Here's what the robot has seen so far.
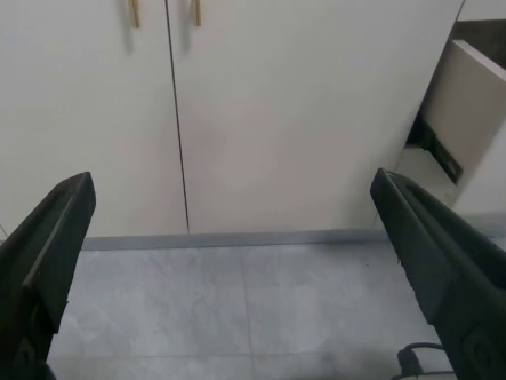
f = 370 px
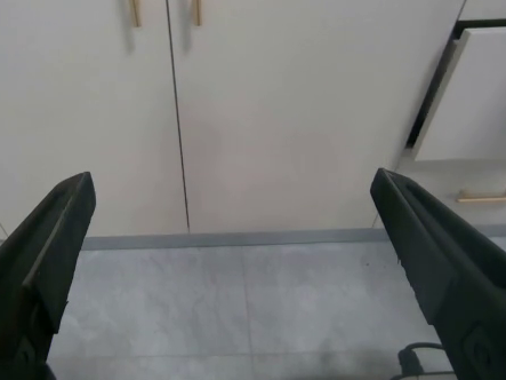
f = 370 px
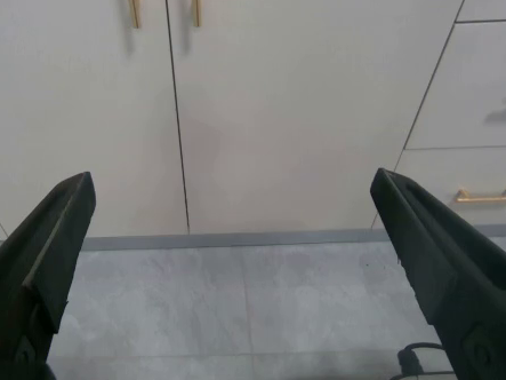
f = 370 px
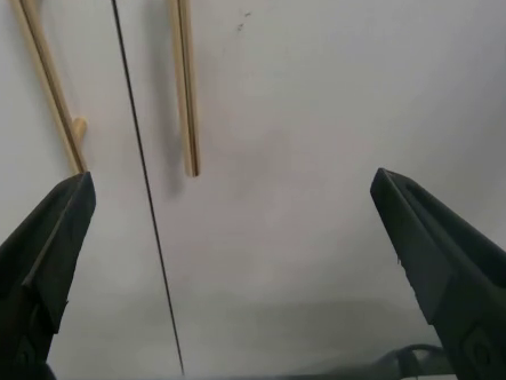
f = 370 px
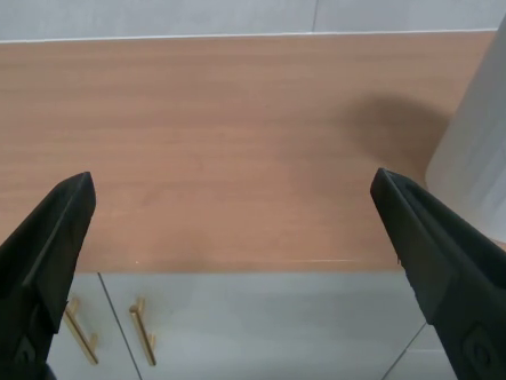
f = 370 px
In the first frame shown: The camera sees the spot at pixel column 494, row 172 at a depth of 592mm.
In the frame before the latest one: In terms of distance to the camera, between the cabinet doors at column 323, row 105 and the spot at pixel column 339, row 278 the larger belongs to the spot at pixel column 339, row 278.
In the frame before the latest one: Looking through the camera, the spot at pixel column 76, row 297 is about 352mm away.
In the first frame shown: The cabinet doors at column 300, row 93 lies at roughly 616mm from the camera.
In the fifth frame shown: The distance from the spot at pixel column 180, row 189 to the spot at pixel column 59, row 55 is 464mm.
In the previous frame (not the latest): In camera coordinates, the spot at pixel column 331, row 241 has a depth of 342mm.
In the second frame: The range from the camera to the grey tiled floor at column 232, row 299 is 850mm.
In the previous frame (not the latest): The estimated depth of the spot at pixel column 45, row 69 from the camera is 185mm.
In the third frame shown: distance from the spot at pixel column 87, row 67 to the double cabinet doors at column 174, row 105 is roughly 144mm
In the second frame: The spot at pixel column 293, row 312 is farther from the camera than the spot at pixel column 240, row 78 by 260mm.
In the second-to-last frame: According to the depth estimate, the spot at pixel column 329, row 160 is 272mm from the camera.
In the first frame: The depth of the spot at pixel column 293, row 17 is 528mm.
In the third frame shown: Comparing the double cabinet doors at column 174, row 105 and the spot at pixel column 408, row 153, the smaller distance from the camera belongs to the double cabinet doors at column 174, row 105.
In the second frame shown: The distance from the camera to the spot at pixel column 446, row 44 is 594mm.
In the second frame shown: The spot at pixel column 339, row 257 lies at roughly 944mm from the camera.
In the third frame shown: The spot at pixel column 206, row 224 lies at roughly 813mm from the camera.
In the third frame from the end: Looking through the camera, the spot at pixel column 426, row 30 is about 575mm away.
